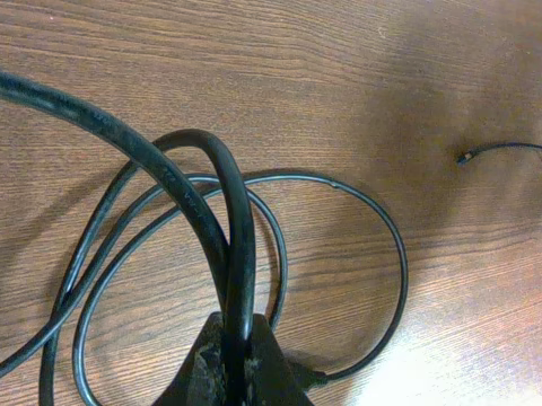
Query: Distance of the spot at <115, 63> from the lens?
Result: around 8.5in
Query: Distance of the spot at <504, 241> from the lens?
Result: around 17.0in
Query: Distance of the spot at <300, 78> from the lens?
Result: around 11.5in
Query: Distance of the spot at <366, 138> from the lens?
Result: around 12.9in
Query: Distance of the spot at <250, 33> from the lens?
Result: around 10.7in
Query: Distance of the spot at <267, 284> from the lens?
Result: around 10.2in
